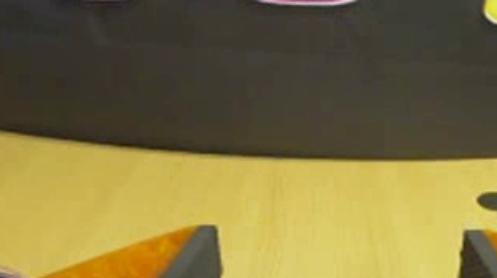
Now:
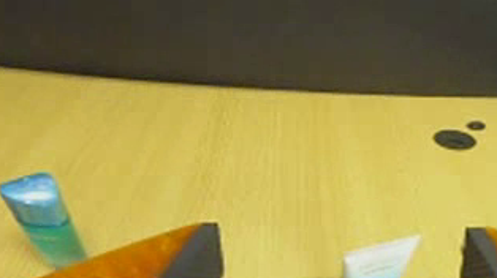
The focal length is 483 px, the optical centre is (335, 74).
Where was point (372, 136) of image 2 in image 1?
[420, 201]
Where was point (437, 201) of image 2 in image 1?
hidden
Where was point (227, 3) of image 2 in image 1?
[279, 84]
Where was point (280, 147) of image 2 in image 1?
[336, 220]
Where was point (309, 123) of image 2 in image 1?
[360, 195]
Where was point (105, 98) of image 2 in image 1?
[162, 173]
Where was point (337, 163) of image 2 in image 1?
[390, 233]
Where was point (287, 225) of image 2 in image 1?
out of view
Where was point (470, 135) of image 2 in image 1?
out of view
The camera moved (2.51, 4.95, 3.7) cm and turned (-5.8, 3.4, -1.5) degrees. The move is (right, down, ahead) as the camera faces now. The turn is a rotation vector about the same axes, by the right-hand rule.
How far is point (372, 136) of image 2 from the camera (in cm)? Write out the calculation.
In image 1: (420, 201)
Lens distortion: too large to triangulate
Estimated depth: about 60.1 cm
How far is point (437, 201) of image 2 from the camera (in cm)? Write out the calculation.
In image 1: hidden, so can't triangulate
Estimated depth: about 48.9 cm
